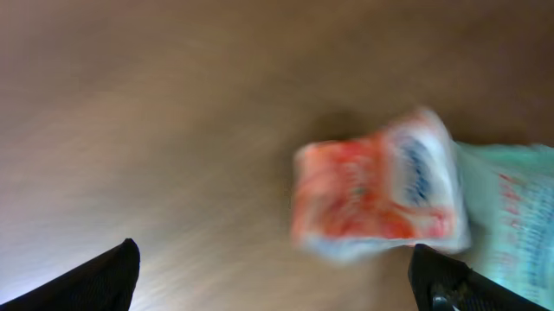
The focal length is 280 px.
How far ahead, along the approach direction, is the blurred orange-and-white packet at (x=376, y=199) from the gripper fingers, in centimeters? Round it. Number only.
6

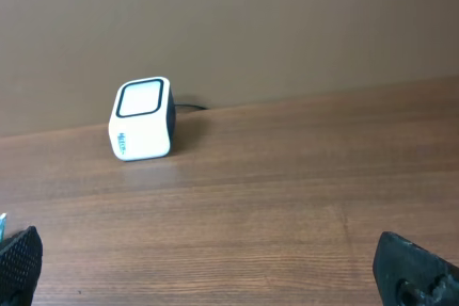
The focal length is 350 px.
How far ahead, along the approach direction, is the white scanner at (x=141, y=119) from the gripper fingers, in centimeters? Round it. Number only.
38

